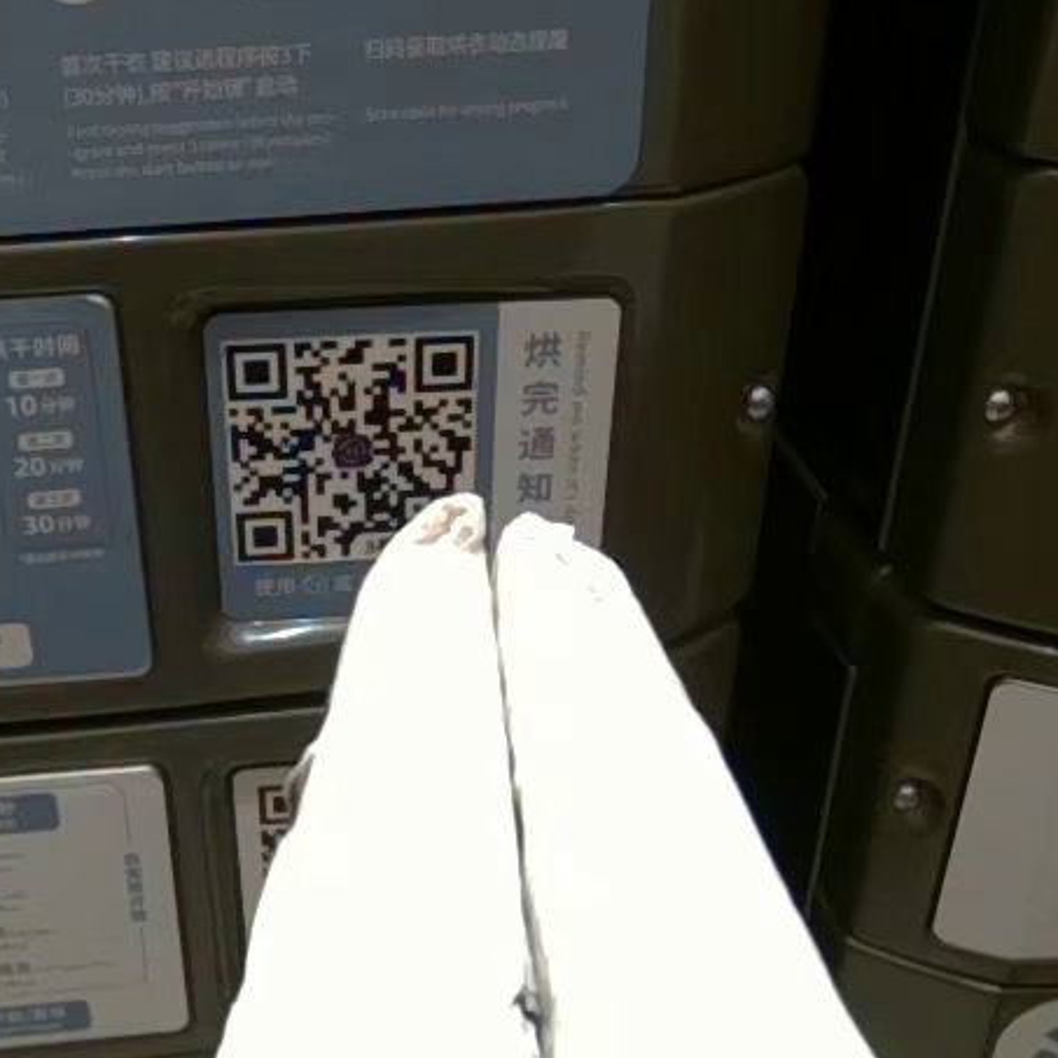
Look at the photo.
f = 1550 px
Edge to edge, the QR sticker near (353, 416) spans 6.1 cm.
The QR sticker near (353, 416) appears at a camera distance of 37.9 cm.
